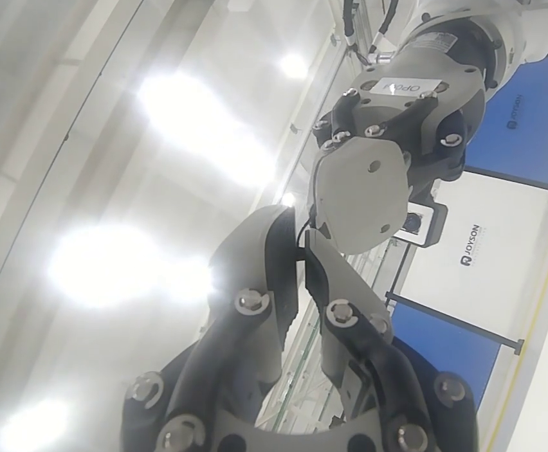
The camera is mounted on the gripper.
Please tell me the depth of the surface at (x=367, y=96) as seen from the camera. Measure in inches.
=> Roughly 6.7 in
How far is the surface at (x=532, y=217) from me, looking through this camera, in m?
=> Roughly 2.532 m
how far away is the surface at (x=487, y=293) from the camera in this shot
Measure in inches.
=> Roughly 99.8 in
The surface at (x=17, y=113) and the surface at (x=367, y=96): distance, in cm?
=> Roughly 696.7 cm
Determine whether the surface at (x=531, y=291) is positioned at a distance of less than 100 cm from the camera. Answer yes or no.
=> No
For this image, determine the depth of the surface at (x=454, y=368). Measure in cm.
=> Roughly 248.4 cm
